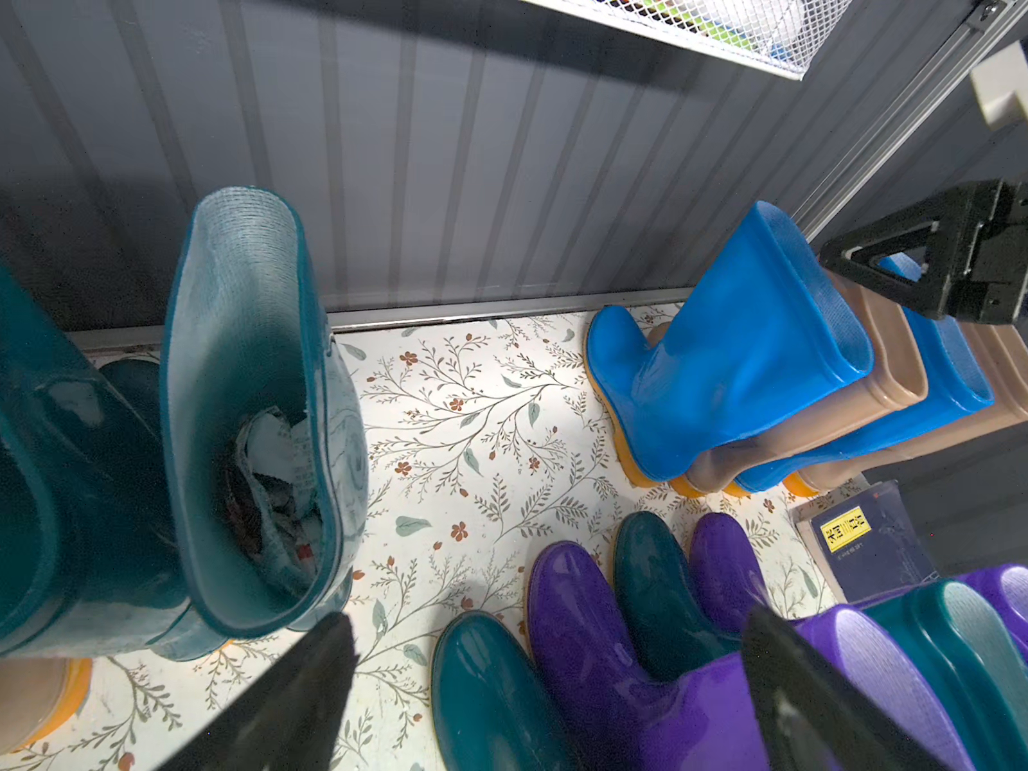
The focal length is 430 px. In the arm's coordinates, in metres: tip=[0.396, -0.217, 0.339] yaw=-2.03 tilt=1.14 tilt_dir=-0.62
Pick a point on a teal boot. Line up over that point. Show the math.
Teal boot: at (496, 716)
Going straight down, the gripper lands at: (415, 701)
Offset right in the image: about 0.054 m
Offset up in the image: about -0.010 m
Image right, in the arm's axes = (cos(yaw), sin(yaw)) = (cos(-2.03), sin(-2.03)) = (-0.443, -0.896)
Image up, in the arm's axes = (-sin(yaw), cos(yaw)) = (0.896, -0.443)
Move = offset right * image right + offset up * image up = 0.054 * (-0.443, -0.896) + (-0.010) * (0.896, -0.443) = (-0.033, -0.044) m
Goal = tip + move = (0.396, -0.217) + (-0.033, -0.044) = (0.363, -0.261) m
Length of the move = sqrt((-0.033)^2 + (-0.044)^2) = 0.055 m
Lined up before moving (within 0.02 m)? 0.055 >= 0.02, so no
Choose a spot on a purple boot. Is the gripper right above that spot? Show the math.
Purple boot: at (637, 724)
Going straight down, the gripper lands at: (415, 701)
Offset right in the image: about 0.138 m
Offset up in the image: about -0.014 m
Image right, in the arm's axes = (cos(yaw), sin(yaw)) = (cos(-2.03), sin(-2.03)) = (-0.443, -0.896)
Image up, in the arm's axes = (-sin(yaw), cos(yaw)) = (0.896, -0.443)
Move = offset right * image right + offset up * image up = 0.138 * (-0.443, -0.896) + (-0.014) * (0.896, -0.443) = (-0.074, -0.117) m
Goal = tip + move = (0.396, -0.217) + (-0.074, -0.117) = (0.322, -0.334) m
Length of the move = sqrt((-0.074)^2 + (-0.117)^2) = 0.138 m
Lined up (within 0.02 m)? 0.138 >= 0.02, so no
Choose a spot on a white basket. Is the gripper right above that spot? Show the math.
White basket: at (770, 36)
Going straight down, the gripper lands at: (415, 701)
Offset right in the image: about 0.150 m
Offset up in the image: about 0.346 m
Image right, in the arm's axes = (cos(yaw), sin(yaw)) = (cos(-2.03), sin(-2.03)) = (-0.443, -0.896)
Image up, in the arm's axes = (-sin(yaw), cos(yaw)) = (0.896, -0.443)
Move = offset right * image right + offset up * image up = 0.150 * (-0.443, -0.896) + 0.346 * (0.896, -0.443) = (0.244, -0.288) m
Goal = tip + move = (0.396, -0.217) + (0.244, -0.288) = (0.640, -0.505) m
Length of the move = sqrt(0.244^2 + (-0.288)^2) = 0.377 m
Lined up (within 0.02 m)? 0.377 >= 0.02, so no
